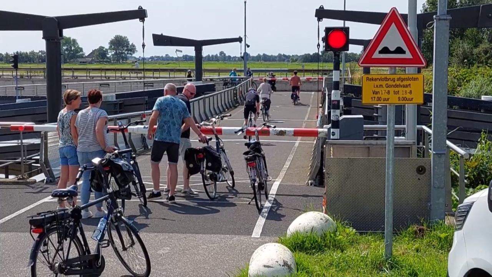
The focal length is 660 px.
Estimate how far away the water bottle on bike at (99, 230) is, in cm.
639.1
